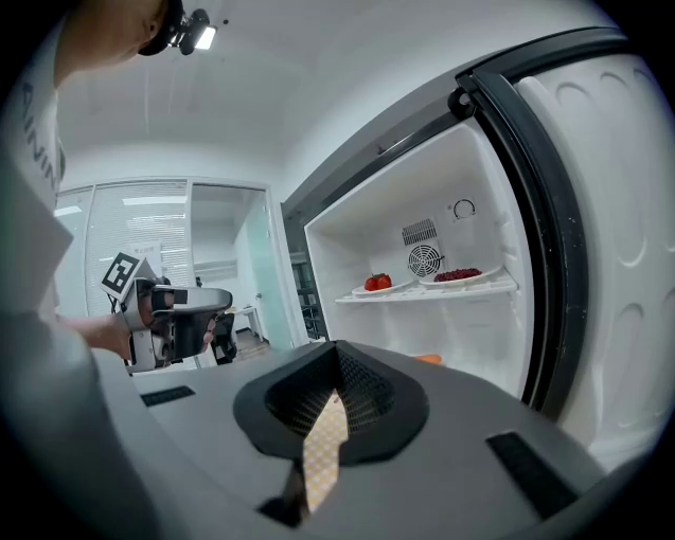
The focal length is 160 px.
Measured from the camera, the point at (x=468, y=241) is 10.8 in away.
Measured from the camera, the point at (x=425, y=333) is 15.0 in away.
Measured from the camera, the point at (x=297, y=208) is 80.5 in away.
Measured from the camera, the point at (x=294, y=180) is 63.6 in away.
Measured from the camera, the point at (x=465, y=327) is 11.9 in away.
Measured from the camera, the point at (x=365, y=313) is 17.1 in away.
